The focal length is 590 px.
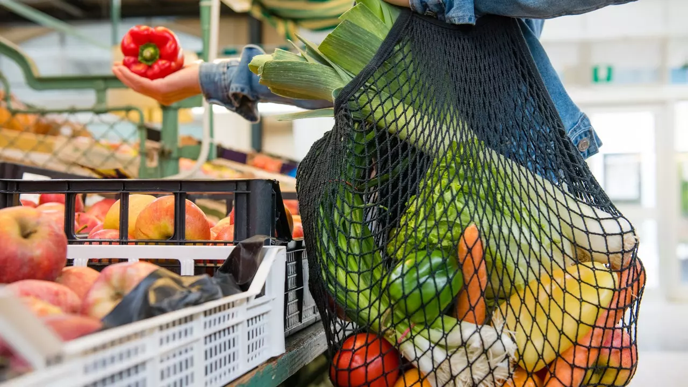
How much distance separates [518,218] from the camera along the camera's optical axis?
32.7 inches

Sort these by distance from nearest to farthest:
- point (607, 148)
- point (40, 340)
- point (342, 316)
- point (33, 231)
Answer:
point (40, 340)
point (33, 231)
point (342, 316)
point (607, 148)

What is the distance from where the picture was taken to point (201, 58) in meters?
2.60

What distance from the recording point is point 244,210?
0.89m

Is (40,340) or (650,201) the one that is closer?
(40,340)

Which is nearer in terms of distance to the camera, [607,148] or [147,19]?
[607,148]

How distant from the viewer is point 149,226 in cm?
105

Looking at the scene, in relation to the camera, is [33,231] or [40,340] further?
[33,231]

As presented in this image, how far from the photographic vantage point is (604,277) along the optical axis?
2.61 feet

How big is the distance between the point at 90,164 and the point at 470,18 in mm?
1944

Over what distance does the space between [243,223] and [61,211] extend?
545 millimetres

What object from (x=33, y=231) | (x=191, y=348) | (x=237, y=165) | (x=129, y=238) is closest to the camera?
(x=191, y=348)

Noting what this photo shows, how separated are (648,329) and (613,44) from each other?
3.31 meters

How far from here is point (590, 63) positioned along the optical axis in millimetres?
6449

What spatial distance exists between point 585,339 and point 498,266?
0.14 m

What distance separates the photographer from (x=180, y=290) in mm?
594

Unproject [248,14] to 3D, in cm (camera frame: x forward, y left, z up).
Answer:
(795, 128, 240)

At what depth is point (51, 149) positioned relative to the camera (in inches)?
93.9

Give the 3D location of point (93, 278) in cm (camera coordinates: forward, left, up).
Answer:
(75, 32, -11)

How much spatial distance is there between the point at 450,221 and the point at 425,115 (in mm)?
160

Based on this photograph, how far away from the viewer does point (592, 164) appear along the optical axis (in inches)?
262

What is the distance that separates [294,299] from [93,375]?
0.59m

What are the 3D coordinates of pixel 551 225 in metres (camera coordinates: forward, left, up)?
(0.79, -0.28, -0.04)
